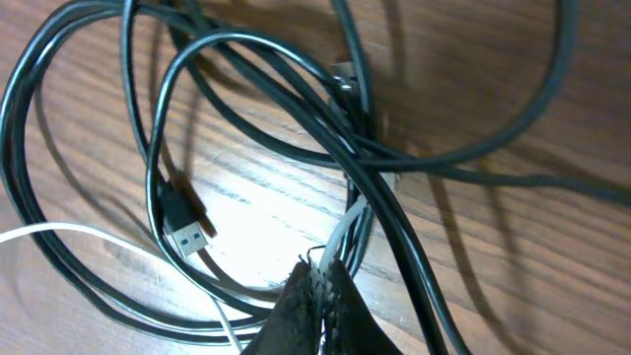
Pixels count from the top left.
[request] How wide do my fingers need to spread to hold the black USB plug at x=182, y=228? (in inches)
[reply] roughly 0.6 in
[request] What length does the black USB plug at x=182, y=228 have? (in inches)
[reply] Around 1.4 in long.
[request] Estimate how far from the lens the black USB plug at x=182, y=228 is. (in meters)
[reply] About 0.147 m.
